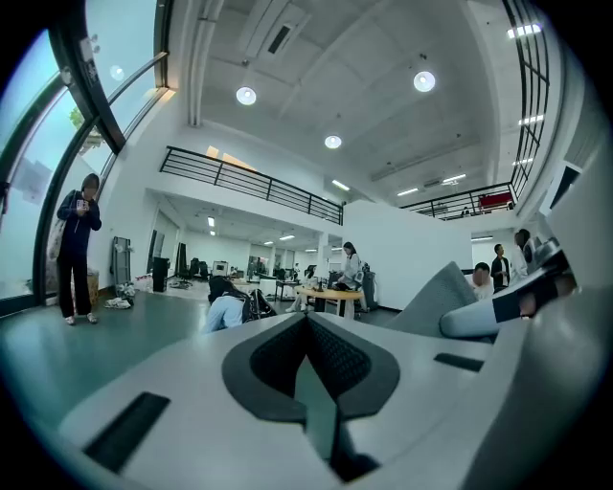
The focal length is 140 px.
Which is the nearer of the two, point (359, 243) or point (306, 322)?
point (306, 322)

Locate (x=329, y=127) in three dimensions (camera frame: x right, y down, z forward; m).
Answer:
(0.811, -3.998, 4.200)

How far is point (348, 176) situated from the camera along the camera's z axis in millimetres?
5479

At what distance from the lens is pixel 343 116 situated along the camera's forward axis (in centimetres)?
370.2

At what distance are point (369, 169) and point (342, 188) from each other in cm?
151.2

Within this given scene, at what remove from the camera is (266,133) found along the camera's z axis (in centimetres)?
381.9

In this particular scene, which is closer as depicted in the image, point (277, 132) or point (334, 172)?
point (277, 132)

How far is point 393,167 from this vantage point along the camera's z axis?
209.59 inches

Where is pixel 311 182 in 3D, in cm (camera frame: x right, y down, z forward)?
(23.0, -224.6, 508.9)

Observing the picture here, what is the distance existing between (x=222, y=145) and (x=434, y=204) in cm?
718.6

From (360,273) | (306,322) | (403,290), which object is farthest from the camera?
(403,290)

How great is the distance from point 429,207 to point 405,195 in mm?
2519

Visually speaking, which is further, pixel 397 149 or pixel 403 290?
pixel 397 149

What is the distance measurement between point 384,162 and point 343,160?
5.861 ft

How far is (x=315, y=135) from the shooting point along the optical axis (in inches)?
182.23

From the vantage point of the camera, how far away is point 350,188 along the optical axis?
585.1 cm

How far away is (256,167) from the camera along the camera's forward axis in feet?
12.915

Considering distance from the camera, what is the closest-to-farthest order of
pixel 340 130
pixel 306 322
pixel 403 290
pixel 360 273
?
pixel 306 322
pixel 360 273
pixel 403 290
pixel 340 130

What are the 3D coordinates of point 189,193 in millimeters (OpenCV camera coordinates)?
(-2764, -1180, 2812)

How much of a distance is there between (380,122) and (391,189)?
12.125ft

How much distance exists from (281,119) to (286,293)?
5946 millimetres

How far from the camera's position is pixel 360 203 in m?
4.868

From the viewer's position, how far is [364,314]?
3.318m
